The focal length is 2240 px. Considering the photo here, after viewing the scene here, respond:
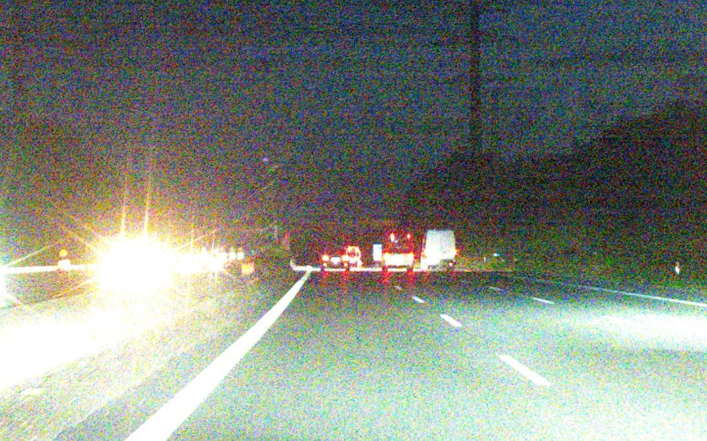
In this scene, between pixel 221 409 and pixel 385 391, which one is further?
pixel 385 391

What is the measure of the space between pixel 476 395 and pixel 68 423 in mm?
5257

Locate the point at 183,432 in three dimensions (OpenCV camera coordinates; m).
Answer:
(-1.33, 1.65, 17.55)

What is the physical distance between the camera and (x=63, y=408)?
19.9 meters

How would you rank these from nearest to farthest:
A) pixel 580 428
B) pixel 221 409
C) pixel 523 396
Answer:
pixel 580 428 → pixel 221 409 → pixel 523 396

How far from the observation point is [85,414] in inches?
747

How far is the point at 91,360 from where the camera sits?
27.8 meters

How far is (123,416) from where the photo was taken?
1902cm

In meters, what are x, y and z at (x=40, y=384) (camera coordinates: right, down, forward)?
(-3.25, 1.69, 23.24)

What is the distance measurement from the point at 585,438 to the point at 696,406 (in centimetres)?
374

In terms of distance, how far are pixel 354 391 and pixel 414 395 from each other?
26.4 inches

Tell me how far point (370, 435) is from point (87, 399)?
4312 millimetres

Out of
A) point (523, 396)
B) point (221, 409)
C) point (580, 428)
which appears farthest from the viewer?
point (523, 396)

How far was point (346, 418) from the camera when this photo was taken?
1906 cm

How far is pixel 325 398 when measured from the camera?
2132 centimetres

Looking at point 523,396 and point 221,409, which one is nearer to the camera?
point 221,409

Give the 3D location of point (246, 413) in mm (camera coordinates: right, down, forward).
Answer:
(-926, 1651, 19266)

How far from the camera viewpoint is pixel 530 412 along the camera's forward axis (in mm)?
19498

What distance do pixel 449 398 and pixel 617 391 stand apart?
7.04 feet

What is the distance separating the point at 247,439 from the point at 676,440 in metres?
3.30

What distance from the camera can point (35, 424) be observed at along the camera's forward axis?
18197 millimetres

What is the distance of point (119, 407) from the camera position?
19977mm
